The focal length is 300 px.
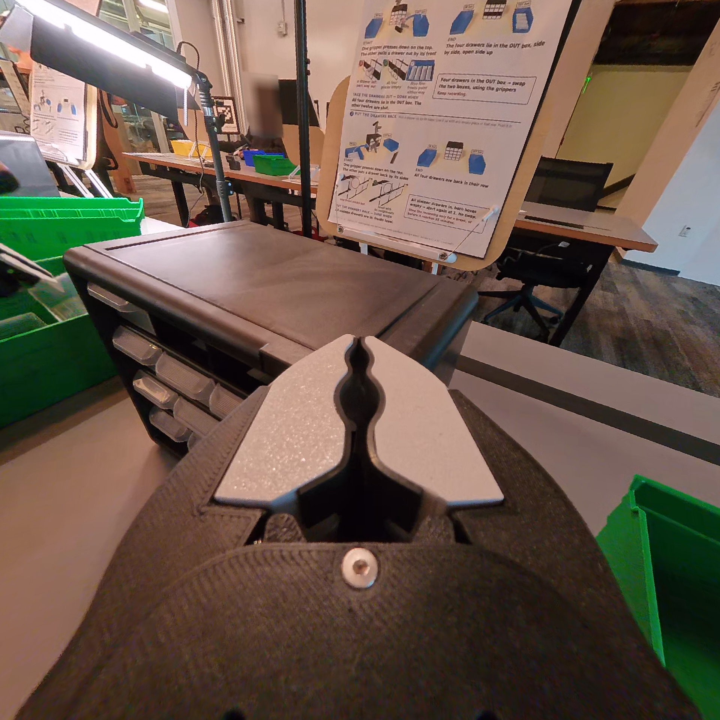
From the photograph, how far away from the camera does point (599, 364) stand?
55.7cm

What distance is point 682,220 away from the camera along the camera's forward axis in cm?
323.2

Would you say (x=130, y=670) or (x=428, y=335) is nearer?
(x=130, y=670)

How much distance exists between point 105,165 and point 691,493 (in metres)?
4.330

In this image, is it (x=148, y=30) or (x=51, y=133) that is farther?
(x=148, y=30)

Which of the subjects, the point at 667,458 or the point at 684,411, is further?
the point at 684,411

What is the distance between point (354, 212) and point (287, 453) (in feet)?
1.744

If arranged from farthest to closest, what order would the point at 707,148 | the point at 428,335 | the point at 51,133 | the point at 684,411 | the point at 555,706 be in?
1. the point at 707,148
2. the point at 51,133
3. the point at 684,411
4. the point at 428,335
5. the point at 555,706

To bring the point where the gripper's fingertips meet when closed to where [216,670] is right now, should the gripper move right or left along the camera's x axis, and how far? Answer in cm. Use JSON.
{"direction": "left", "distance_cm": 1.9}

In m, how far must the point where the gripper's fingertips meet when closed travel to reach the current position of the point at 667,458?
0.488

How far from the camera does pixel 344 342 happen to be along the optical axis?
119 millimetres

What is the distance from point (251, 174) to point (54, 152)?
4.509 ft

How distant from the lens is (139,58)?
2.006 ft

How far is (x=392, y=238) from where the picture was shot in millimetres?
505

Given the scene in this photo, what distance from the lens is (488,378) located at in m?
0.493

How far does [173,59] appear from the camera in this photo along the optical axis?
627mm

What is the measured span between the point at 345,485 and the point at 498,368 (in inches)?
19.86

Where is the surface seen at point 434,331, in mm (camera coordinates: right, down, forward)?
(42, -16, 171)

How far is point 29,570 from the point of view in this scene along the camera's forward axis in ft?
0.777

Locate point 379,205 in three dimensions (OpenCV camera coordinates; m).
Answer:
(0.032, -0.257, 0.501)

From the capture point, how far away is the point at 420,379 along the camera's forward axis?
0.100m

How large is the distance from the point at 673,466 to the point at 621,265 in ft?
14.660

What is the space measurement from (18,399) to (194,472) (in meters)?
0.429

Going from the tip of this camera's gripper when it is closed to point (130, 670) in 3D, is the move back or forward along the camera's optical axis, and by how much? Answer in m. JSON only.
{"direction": "back", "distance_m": 0.105}

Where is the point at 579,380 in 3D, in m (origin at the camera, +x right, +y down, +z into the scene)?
(0.370, 0.035, 0.510)

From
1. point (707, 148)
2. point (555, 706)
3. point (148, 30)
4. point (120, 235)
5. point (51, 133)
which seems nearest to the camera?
point (555, 706)

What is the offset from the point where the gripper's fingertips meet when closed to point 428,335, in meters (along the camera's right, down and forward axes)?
(0.038, -0.005, 0.021)
